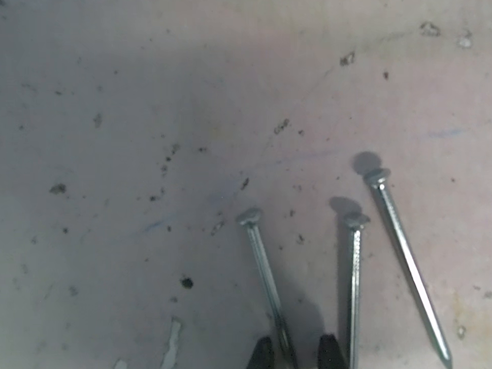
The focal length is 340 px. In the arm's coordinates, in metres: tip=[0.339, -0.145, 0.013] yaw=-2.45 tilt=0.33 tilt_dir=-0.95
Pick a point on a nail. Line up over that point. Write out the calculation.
Nail: pixel (375, 179)
Going straight down, the gripper lands at: (295, 342)
Offset right in the image ≈ 0.021 m
Offset up in the image ≈ 0.044 m
Image right, in the arm's axes = (cos(yaw), sin(yaw)) = (cos(-2.45), sin(-2.45)) = (-0.770, -0.638)
Image up, in the arm's axes = (-sin(yaw), cos(yaw)) = (0.638, -0.770)
Move = offset right · image right + offset up · image up = 0.021 · (-0.770, -0.638) + 0.044 · (0.638, -0.770) = (0.012, -0.047) m
New position = tip + move = (0.339, -0.145) + (0.012, -0.047) = (0.351, -0.192) m
Distance to move = √(0.012² + (-0.047)²) = 0.049 m
Lined up before the move (within 0.02 m)? 0.049 ≥ 0.02, so no
